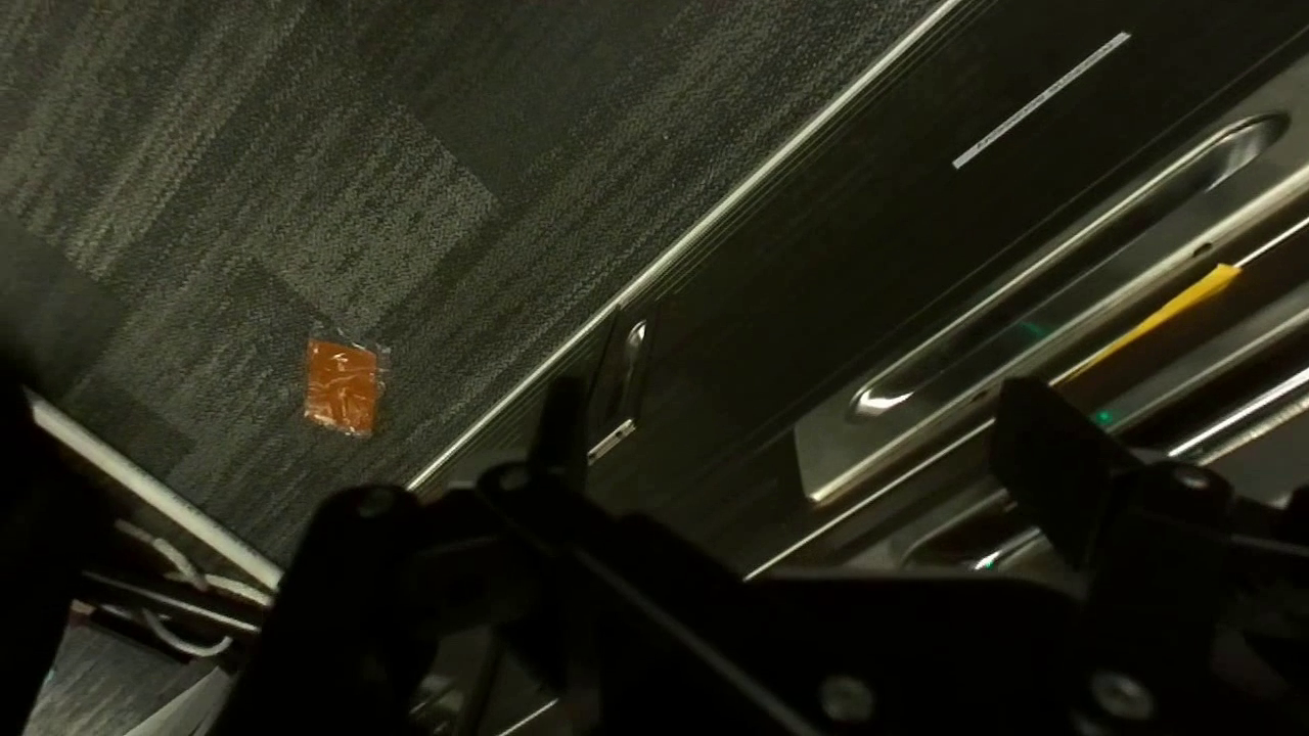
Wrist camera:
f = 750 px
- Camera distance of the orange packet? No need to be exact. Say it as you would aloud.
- forty-six inches
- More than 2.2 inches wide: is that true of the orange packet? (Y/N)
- Y
